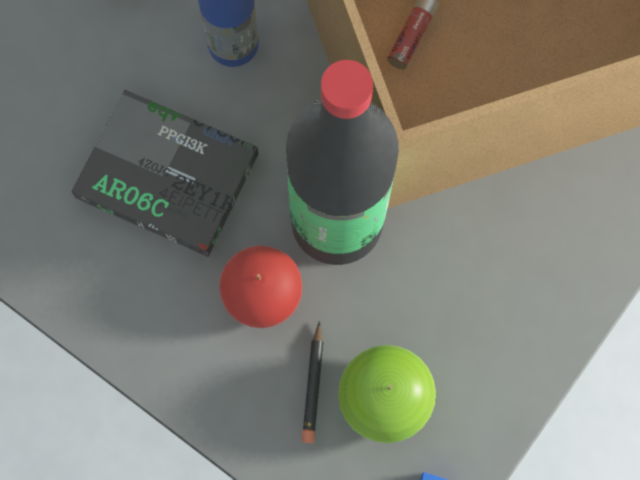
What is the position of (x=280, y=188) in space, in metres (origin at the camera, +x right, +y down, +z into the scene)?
(-0.033, -0.043, 0.993)

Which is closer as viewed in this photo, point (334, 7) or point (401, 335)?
point (334, 7)

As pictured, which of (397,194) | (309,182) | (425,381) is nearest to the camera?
(309,182)

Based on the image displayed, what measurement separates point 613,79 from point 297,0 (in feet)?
1.007

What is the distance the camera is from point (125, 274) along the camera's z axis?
97.4 centimetres

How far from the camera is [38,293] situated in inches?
38.19

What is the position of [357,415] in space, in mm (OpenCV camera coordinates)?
(28, 131, 892)

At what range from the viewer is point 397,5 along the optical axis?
103.1cm

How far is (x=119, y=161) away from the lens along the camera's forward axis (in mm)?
976

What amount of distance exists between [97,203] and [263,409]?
21.3cm

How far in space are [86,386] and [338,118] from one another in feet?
3.073

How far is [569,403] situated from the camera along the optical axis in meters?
1.553

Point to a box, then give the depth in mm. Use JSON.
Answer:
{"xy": [165, 172], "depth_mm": 974}

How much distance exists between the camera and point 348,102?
27.25 inches

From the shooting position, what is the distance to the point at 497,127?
0.870 metres

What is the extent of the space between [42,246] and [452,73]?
1.217ft

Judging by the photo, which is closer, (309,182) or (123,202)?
(309,182)

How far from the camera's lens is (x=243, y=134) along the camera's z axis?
1.004 meters
